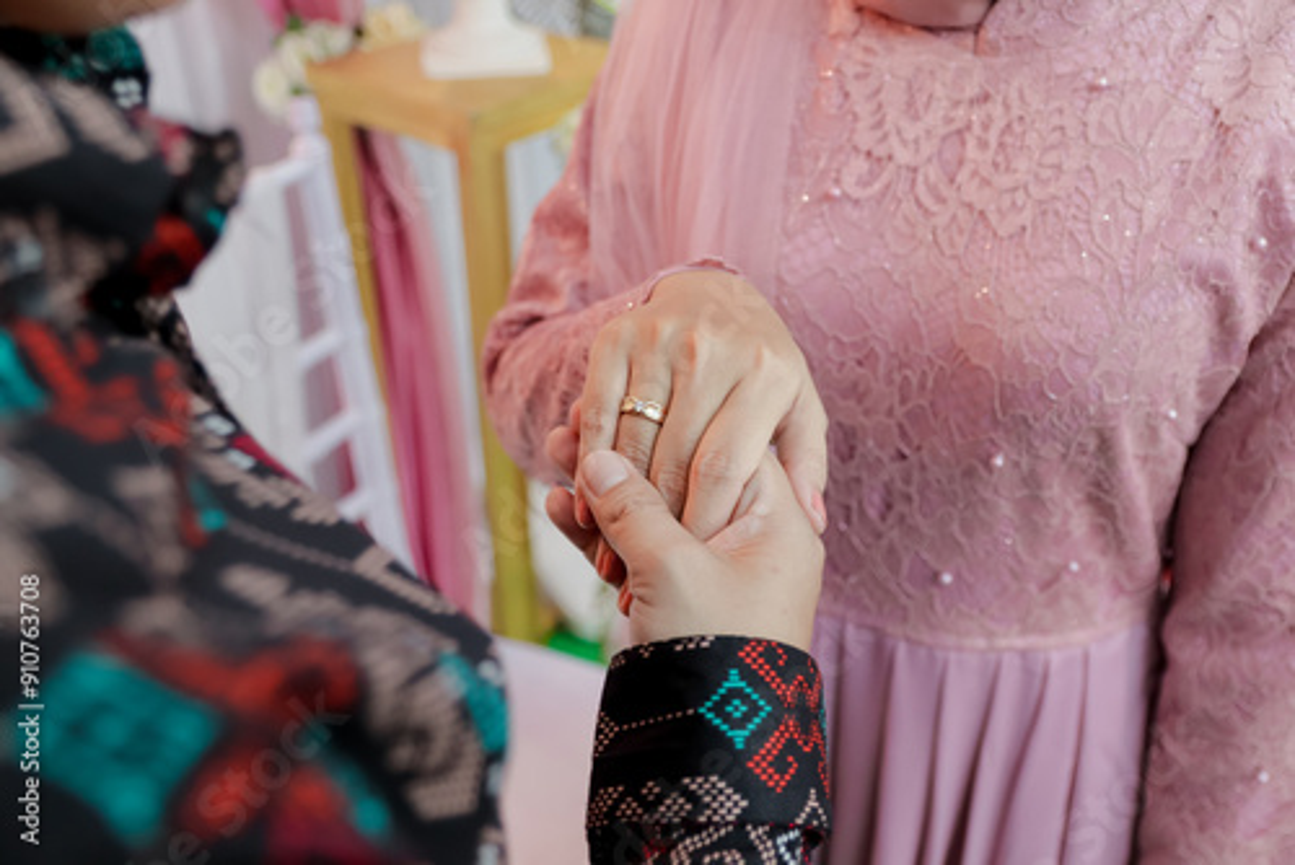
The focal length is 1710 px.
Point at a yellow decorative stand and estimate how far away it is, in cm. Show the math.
Position in the image: (485, 229)
Edges: (413, 42), (521, 638)
Size in the image = sqrt((521 - 413)^2 + (638 - 42)^2) = 606 px
Physical size ≈ 72.0 cm
Distance = focal length * physical size / size in the image = 1710 * 72.0 / 606 = 203.2 cm
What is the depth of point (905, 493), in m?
1.149
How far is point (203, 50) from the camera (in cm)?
227.9
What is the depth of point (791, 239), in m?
1.115
